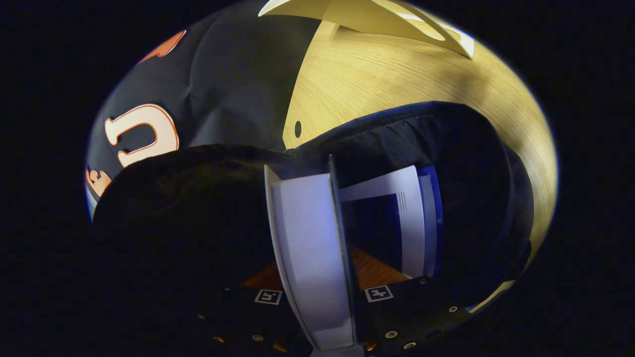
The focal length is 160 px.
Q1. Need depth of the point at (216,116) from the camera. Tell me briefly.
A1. Somewhere near 0.427 meters.

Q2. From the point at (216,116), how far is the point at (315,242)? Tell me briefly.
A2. Roughly 0.588 meters in a straight line.

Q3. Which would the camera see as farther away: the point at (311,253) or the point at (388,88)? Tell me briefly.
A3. The point at (388,88), by depth.

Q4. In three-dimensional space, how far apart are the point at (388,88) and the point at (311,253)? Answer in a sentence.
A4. I'd say 0.233 meters.

